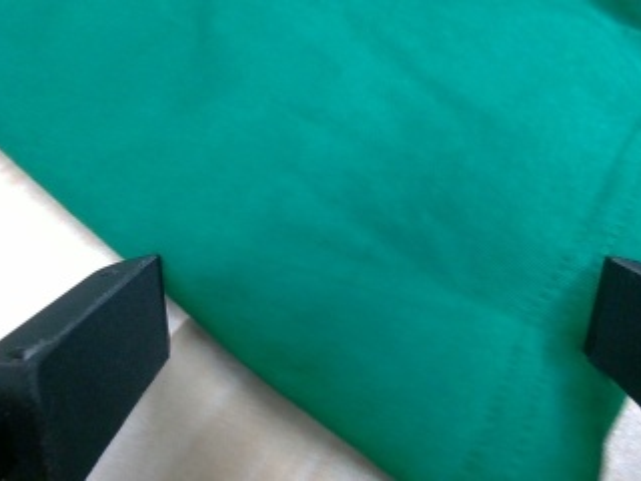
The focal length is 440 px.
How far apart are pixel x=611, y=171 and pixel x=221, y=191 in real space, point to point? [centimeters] 10.7 cm
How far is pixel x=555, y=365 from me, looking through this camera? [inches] 3.7 in
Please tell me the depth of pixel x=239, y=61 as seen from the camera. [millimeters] 129 mm
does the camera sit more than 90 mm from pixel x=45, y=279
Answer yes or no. yes
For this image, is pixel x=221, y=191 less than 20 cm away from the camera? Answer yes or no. yes
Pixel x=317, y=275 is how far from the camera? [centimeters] 10.1 cm
